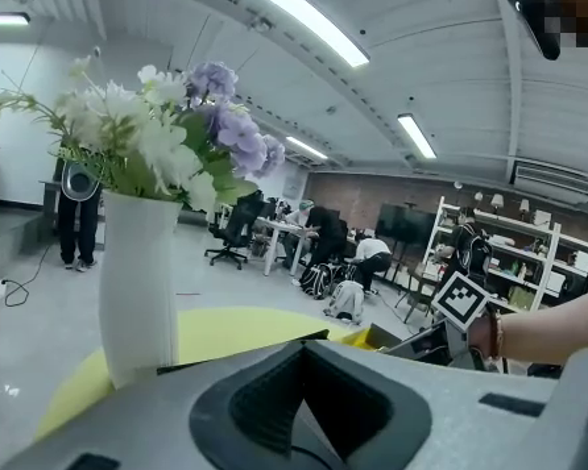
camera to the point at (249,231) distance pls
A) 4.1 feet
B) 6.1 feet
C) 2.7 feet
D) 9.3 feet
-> D
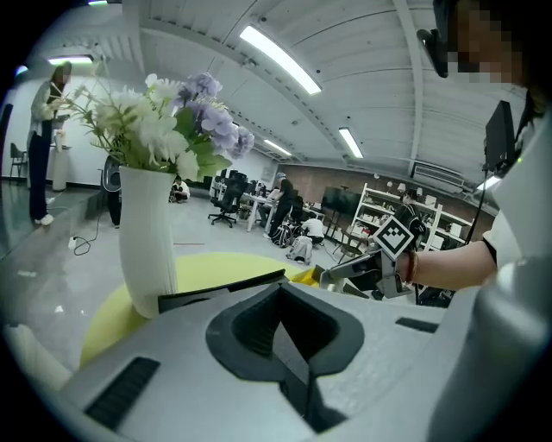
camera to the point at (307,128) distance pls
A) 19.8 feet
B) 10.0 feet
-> B
